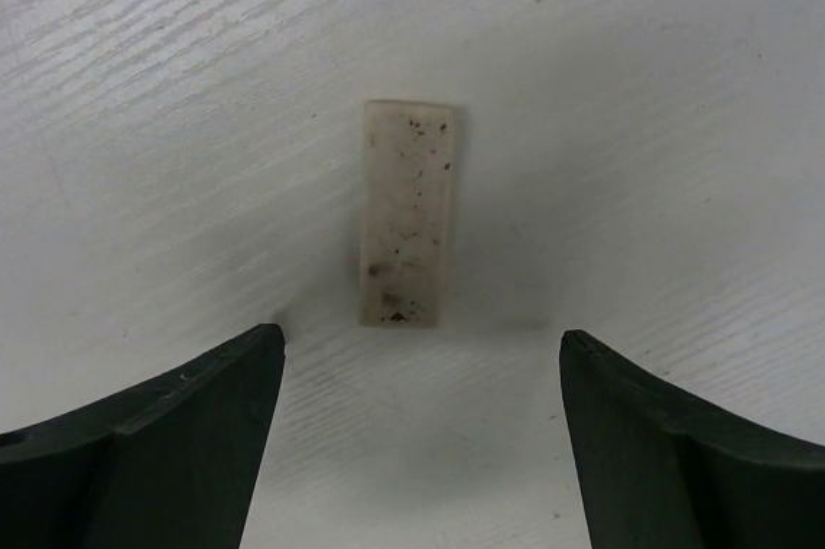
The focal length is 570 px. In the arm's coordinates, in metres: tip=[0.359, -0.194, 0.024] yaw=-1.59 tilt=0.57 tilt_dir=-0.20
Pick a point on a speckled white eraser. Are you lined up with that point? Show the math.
Speckled white eraser: pixel (408, 135)
Going straight down, the gripper lands at: (417, 332)
Offset right in the image ~ -0.003 m
Offset up in the image ~ 0.054 m
Image right, in the arm's axes = (cos(yaw), sin(yaw)) = (cos(-1.59), sin(-1.59)) = (-0.019, -1.000)
Image up, in the arm's axes = (-sin(yaw), cos(yaw)) = (1.000, -0.019)
Move = offset right * image right + offset up * image up = -0.003 * (-0.019, -1.000) + 0.054 * (1.000, -0.019) = (0.054, 0.002) m
Target = tip + move = (0.359, -0.194) + (0.054, 0.002) = (0.413, -0.192) m
Length of the move = sqrt(0.054**2 + 0.002**2) = 0.054 m
Lined up (within 0.02 m)? 0.054 >= 0.02, so no
